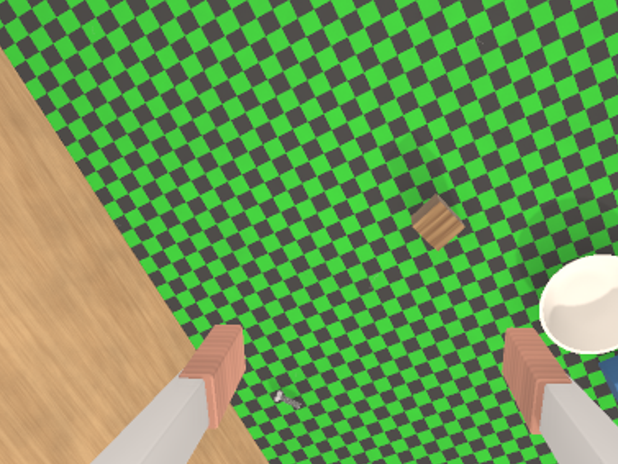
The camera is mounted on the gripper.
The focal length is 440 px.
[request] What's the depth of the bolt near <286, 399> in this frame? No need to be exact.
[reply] 43 cm from the camera.
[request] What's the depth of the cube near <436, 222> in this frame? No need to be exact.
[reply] 33 cm from the camera.
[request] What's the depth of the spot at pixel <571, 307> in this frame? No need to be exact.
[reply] 35 cm from the camera.
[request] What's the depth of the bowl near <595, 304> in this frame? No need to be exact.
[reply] 35 cm from the camera.
